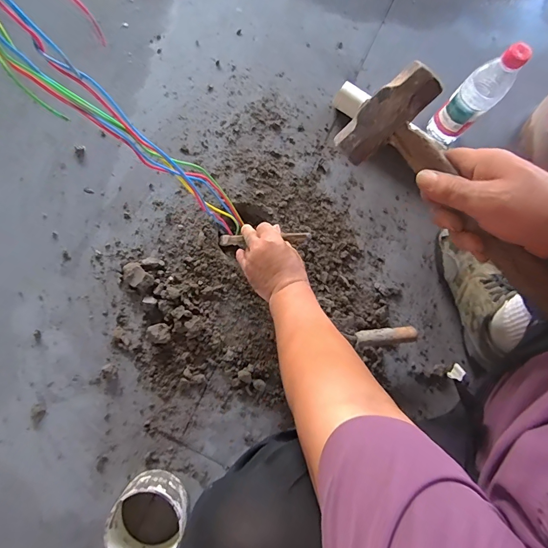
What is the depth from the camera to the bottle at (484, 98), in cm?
63.2
